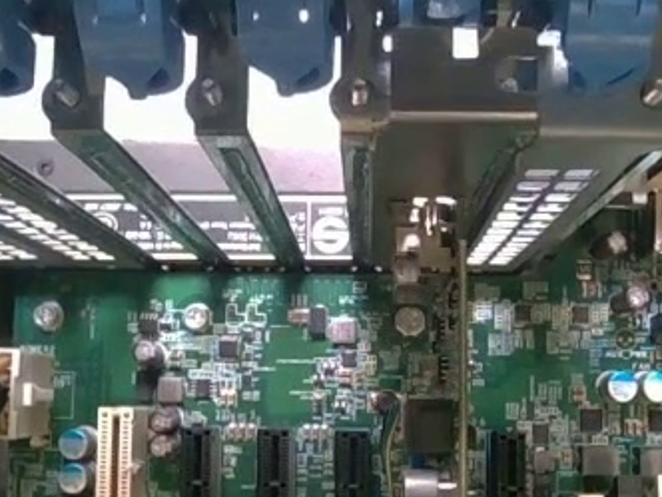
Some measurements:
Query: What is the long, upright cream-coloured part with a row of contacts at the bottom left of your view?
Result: An expansion slot
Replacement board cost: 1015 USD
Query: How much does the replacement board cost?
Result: 1015 USD
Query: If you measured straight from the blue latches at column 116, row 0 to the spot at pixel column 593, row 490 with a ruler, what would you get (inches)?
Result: 6.6 inches
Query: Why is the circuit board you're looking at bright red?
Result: It isn't red; it's green.
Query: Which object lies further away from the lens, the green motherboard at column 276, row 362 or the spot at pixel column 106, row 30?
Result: the green motherboard at column 276, row 362
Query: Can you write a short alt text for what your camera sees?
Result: Expansion slots and brackets inside a computer
